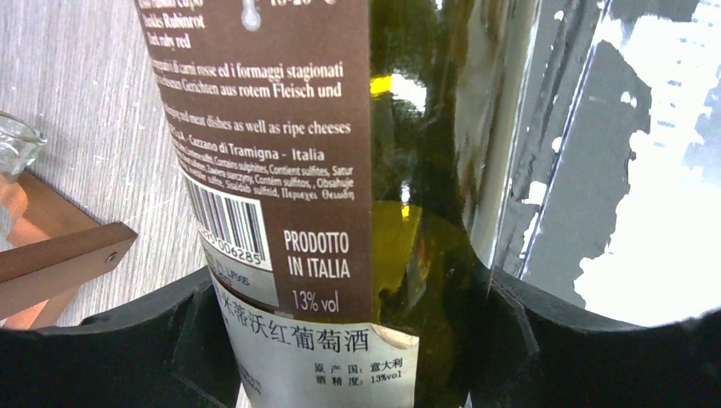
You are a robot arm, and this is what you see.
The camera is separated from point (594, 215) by 21.1 cm.
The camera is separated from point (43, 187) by 21.2 cm.
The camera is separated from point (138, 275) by 22.8 cm.
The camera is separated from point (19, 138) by 18.1 cm.
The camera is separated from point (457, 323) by 8.0 cm.
